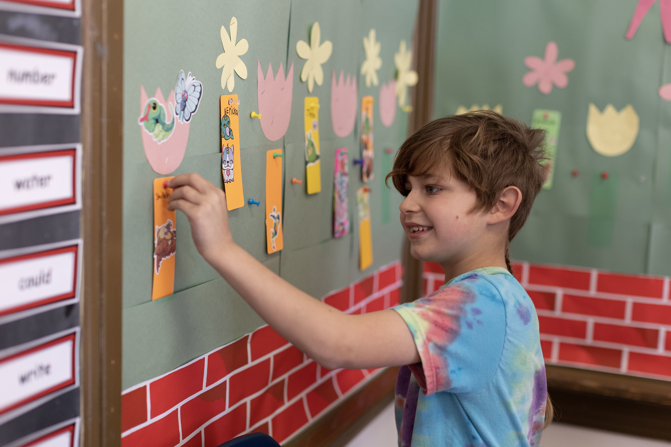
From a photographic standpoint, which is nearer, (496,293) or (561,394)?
(496,293)

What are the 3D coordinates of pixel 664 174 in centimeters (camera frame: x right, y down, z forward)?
(94, -14, 165)

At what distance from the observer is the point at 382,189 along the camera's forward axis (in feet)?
5.44

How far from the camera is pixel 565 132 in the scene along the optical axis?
1.72 m

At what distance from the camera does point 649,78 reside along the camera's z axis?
1.63 m

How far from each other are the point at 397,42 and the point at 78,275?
121 cm

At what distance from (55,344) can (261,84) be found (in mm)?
543

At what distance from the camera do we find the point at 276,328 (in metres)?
0.74

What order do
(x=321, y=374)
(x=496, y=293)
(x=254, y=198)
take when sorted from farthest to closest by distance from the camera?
1. (x=321, y=374)
2. (x=254, y=198)
3. (x=496, y=293)

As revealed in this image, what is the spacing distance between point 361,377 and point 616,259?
833 millimetres

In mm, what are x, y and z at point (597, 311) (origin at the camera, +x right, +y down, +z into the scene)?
(792, 265, 1750)

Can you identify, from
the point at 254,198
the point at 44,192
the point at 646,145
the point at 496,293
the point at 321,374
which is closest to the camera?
the point at 44,192

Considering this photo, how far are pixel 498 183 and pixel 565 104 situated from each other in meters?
0.93

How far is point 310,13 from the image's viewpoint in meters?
1.15

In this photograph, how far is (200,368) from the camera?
93 centimetres

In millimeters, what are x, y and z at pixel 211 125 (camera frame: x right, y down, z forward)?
(-192, -151, 895)

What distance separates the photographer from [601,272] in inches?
68.2

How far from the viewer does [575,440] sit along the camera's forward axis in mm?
1775

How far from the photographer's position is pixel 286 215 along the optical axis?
3.75 feet

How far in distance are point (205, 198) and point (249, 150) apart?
0.26m

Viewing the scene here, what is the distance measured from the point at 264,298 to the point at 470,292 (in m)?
0.29

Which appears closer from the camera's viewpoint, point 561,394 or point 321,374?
point 321,374
